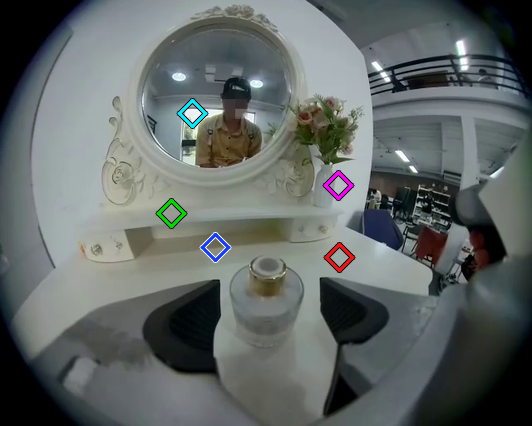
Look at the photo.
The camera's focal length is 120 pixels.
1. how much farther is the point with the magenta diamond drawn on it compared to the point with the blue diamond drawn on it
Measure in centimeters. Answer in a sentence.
The depth gap between the point with the blue diamond drawn on it and the farther point with the magenta diamond drawn on it is 25.3 centimeters.
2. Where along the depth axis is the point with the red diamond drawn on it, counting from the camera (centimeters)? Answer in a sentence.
The camera sees the point with the red diamond drawn on it at a depth of 27.2 centimeters.
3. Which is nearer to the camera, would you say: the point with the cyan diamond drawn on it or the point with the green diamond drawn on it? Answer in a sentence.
Between the point with the green diamond drawn on it and the point with the cyan diamond drawn on it, the nearer to the camera turns out to be the point with the green diamond drawn on it.
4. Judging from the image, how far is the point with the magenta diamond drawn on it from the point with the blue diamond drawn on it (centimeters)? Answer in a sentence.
The point with the magenta diamond drawn on it and the point with the blue diamond drawn on it sit about 56.4 centimeters from each other.
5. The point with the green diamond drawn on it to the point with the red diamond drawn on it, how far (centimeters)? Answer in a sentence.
Straight-line distance, the point with the green diamond drawn on it to the point with the red diamond drawn on it: 39.5 centimeters.
